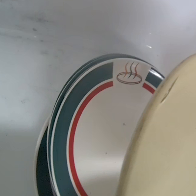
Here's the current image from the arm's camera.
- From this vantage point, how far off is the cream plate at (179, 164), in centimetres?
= 14.0
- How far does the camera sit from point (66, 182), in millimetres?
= 187
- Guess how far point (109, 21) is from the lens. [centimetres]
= 27.0
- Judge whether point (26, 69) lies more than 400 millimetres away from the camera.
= no
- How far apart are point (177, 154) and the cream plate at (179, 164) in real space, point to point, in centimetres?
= 1.0
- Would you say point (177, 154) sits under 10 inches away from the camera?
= yes
